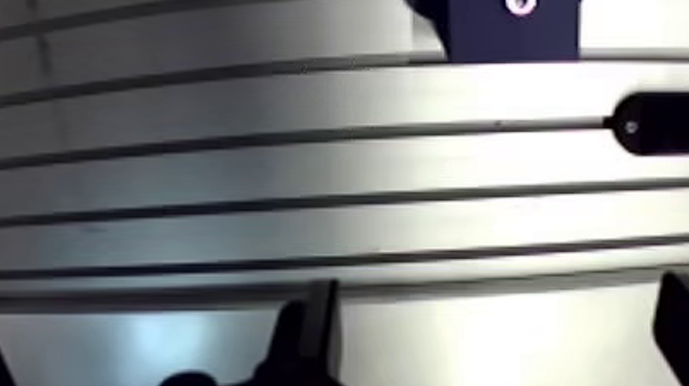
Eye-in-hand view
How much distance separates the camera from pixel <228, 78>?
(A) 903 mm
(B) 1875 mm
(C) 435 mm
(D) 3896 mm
(C) 435 mm

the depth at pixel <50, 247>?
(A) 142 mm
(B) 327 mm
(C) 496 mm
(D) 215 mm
(C) 496 mm

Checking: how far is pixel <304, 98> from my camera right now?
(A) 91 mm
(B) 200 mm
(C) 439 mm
(C) 439 mm

